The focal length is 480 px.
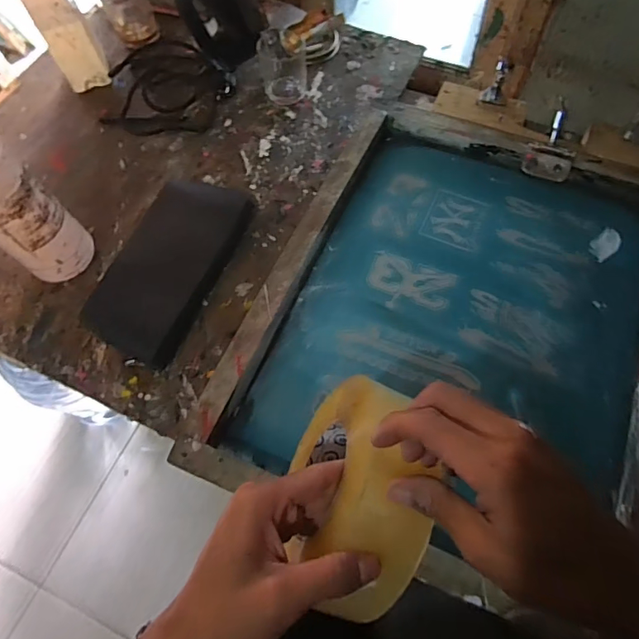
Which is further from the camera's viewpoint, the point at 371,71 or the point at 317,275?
the point at 371,71

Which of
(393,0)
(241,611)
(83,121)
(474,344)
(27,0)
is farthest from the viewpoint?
(393,0)

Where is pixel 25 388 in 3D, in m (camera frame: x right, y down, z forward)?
(-0.546, 0.124, 0.929)

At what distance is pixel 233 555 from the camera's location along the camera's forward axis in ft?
0.862

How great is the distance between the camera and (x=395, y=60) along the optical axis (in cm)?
74.4

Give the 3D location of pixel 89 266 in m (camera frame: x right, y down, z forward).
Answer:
(-0.297, -0.071, 0.632)

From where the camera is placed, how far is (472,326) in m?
0.572

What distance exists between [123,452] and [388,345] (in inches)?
32.24

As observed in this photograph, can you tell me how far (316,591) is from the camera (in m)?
0.259

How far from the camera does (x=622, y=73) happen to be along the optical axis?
2.154 feet

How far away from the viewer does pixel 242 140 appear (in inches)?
27.78

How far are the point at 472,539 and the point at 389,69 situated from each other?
71.7cm

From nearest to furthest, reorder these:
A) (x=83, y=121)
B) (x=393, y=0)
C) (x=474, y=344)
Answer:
(x=474, y=344) → (x=83, y=121) → (x=393, y=0)

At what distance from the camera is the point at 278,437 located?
1.784ft

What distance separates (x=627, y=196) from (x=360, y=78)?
431 mm

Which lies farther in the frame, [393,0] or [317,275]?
[393,0]

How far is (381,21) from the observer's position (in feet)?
5.721

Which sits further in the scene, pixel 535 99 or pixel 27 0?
pixel 535 99

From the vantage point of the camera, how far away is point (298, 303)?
0.599 metres

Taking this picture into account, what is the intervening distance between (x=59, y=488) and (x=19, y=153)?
75.1cm

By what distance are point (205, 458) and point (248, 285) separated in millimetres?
220

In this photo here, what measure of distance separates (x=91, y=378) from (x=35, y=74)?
562 mm

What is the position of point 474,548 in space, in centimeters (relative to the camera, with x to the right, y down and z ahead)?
(7.7, 11.3, 24.2)
